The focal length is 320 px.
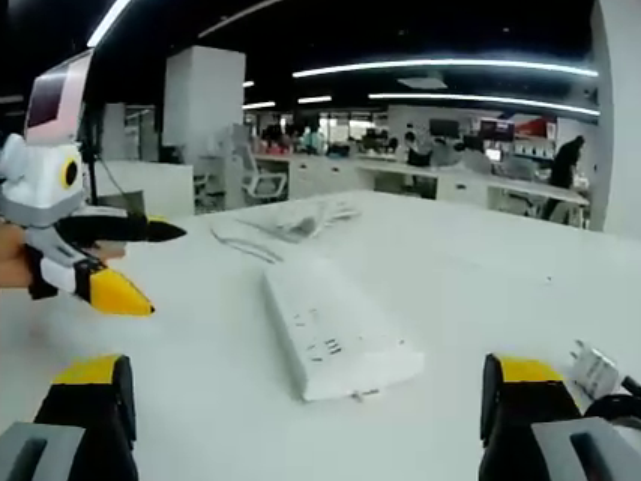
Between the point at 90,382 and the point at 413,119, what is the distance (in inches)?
220.66

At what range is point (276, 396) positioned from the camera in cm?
21.6

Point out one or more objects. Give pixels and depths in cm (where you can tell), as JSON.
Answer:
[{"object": "coiled black cable", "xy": [638, 423]}, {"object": "white power strip", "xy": [334, 326], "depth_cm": 25.0}, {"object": "white charger", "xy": [590, 367]}, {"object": "monitor", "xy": [56, 96], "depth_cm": 56.6}]

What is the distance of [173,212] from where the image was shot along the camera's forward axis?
210.4cm

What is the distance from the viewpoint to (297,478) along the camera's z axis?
14.3 centimetres

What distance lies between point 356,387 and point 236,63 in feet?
17.760

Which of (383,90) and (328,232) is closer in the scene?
(328,232)

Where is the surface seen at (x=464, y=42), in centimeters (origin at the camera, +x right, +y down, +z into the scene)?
(212.0, -281.0, 359.8)

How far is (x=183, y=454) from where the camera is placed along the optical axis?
146 mm

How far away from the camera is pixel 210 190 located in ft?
14.105

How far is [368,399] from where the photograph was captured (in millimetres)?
206

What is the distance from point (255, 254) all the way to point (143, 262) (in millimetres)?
178

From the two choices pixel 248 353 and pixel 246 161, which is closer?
pixel 248 353

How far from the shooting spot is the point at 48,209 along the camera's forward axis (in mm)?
201

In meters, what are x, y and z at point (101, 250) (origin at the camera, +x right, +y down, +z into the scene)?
(-0.240, 0.014, 0.289)

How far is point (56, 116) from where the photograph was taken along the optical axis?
56.8cm

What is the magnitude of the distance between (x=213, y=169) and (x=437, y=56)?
3748mm

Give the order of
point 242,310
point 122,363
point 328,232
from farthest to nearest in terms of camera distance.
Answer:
point 328,232
point 242,310
point 122,363
